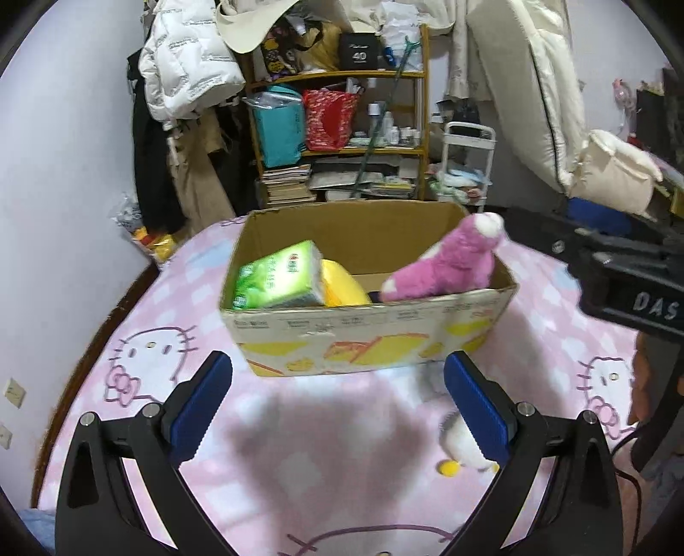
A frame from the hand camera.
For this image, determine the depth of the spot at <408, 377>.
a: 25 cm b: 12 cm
a
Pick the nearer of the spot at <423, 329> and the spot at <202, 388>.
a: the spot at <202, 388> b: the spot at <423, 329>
a
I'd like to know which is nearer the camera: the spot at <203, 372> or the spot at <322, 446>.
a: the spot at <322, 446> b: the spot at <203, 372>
b
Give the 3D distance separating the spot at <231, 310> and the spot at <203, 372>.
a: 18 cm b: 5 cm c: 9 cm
c
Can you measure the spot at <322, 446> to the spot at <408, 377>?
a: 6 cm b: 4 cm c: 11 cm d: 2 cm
c
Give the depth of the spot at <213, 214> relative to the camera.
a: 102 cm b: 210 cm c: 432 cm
a
